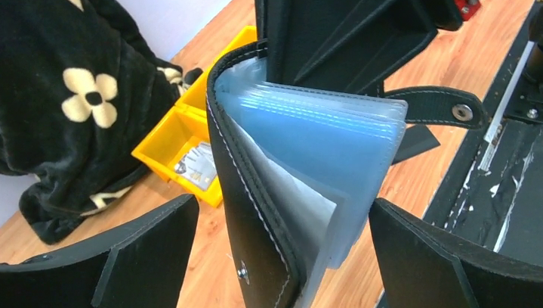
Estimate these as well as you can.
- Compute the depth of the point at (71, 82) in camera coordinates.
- 48.3 centimeters
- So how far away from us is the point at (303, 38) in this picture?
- 11.8 centimeters
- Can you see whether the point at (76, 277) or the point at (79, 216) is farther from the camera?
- the point at (79, 216)
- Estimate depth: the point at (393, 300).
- 11.1 centimeters
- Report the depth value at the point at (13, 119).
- 46.6 centimeters
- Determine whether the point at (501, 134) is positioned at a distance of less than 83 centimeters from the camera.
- yes
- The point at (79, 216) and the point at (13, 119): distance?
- 20.2 centimeters
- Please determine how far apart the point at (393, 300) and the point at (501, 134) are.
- 48.3 centimeters
